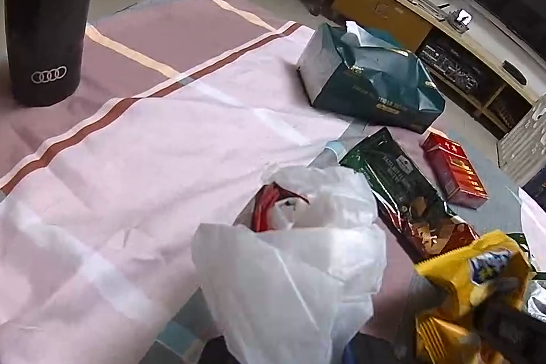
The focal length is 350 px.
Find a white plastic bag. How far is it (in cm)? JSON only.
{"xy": [288, 293], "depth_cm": 8.5}
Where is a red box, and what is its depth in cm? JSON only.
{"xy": [463, 187], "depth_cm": 34.6}
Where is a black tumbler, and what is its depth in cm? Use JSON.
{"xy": [36, 4], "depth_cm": 14.6}
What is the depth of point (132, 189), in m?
0.204
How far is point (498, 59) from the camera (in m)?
1.979
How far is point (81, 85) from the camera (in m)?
0.239
